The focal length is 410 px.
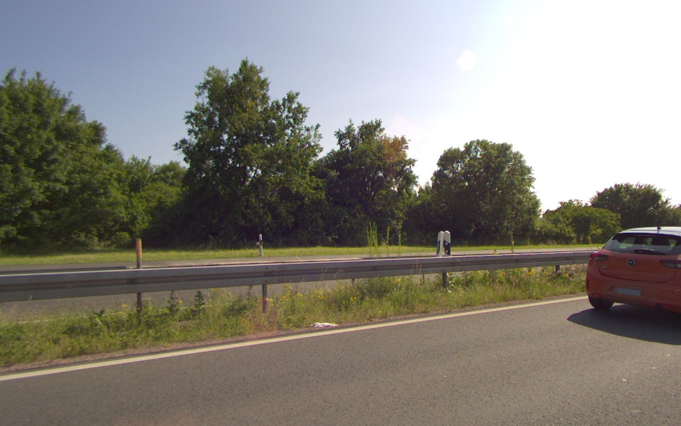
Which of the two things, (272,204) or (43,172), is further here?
(272,204)

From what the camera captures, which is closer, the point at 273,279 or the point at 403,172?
the point at 273,279

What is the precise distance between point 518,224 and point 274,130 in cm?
2220

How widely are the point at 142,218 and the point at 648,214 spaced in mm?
66744

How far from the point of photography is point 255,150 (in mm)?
26864

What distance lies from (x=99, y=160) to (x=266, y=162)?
34.2ft

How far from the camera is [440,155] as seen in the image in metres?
39.6

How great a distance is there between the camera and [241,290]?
7.04 m

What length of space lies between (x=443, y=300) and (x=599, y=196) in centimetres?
6471

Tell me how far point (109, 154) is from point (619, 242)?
1285 inches

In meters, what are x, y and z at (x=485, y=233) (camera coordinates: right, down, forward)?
(13.60, 1.82, 38.45)

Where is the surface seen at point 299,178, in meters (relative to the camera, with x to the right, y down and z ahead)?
(-3.05, -2.49, 31.08)

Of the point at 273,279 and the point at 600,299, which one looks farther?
the point at 273,279

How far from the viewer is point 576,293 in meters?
5.40

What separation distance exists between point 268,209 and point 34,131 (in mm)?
14353

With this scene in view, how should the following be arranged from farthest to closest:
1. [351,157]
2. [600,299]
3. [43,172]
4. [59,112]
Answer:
1. [351,157]
2. [59,112]
3. [43,172]
4. [600,299]

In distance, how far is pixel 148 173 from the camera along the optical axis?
44.4m

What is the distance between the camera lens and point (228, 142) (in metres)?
28.4

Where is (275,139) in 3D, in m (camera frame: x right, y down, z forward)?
(-4.45, -4.82, 28.63)

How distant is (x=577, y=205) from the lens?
40.4 meters

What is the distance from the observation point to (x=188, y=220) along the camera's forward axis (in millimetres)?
27870

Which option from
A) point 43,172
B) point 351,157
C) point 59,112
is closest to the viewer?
point 43,172

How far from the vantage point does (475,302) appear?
7.69 meters
